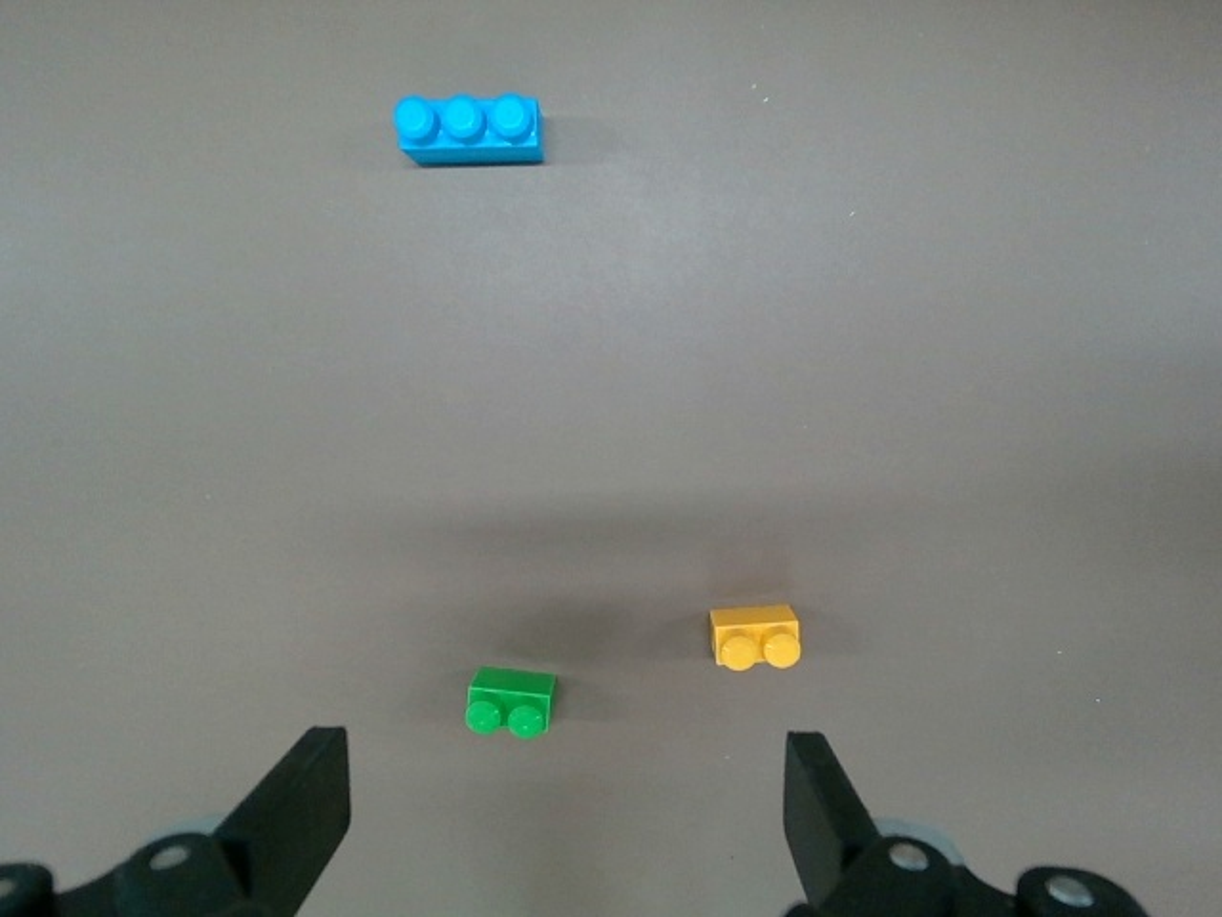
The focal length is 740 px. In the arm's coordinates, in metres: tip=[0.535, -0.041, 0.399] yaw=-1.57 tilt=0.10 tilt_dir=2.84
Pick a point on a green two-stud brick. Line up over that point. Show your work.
Green two-stud brick: at (512, 702)
Going straight down, the gripper lands at: (619, 451)
Offset right in the image ≈ -0.082 m
Offset up in the image ≈ -0.182 m
Image right, in the arm's axes = (cos(yaw), sin(yaw)) = (cos(-1.57), sin(-1.57)) = (0.001, -1.000)
Image up, in the arm's axes = (-sin(yaw), cos(yaw)) = (1.000, 0.001)
Move = offset right × image right + offset up × image up = -0.082 × (0.001, -1.000) + (-0.182) × (1.000, 0.001) = (-0.182, 0.082) m
Goal = tip + move = (0.535, -0.041) + (-0.182, 0.082) = (0.353, 0.041) m
Distance to move = √((-0.182)² + 0.082²) = 0.200 m
Lined up before the move (within 0.02 m)? 0.200 ≥ 0.02, so no
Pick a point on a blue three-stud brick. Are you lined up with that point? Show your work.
Blue three-stud brick: at (468, 128)
Going straight down, the gripper lands at: (619, 451)
Offset right in the image ≈ -0.093 m
Offset up in the image ≈ 0.222 m
Image right, in the arm's axes = (cos(yaw), sin(yaw)) = (cos(-1.57), sin(-1.57)) = (0.001, -1.000)
Image up, in the arm's axes = (-sin(yaw), cos(yaw)) = (1.000, 0.001)
Move = offset right × image right + offset up × image up = -0.093 × (0.001, -1.000) + 0.222 × (1.000, 0.001) = (0.222, 0.093) m
Goal = tip + move = (0.535, -0.041) + (0.222, 0.093) = (0.757, 0.052) m
Distance to move = √(0.222² + 0.093²) = 0.241 m
Lined up (within 0.02 m)? 0.241 ≥ 0.02, so no
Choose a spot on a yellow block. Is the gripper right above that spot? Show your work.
Yellow block: at (755, 637)
Going straight down, the gripper lands at: (619, 451)
Offset right in the image ≈ 0.099 m
Offset up in the image ≈ -0.134 m
Image right, in the arm's axes = (cos(yaw), sin(yaw)) = (cos(-1.57), sin(-1.57)) = (0.001, -1.000)
Image up, in the arm's axes = (-sin(yaw), cos(yaw)) = (1.000, 0.001)
Move = offset right × image right + offset up × image up = 0.099 × (0.001, -1.000) + (-0.134) × (1.000, 0.001) = (-0.134, -0.099) m
Goal = tip + move = (0.535, -0.041) + (-0.134, -0.099) = (0.401, -0.140) m
Distance to move = √((-0.134)² + (-0.099)²) = 0.167 m
Lined up (within 0.02 m)? 0.167 ≥ 0.02, so no
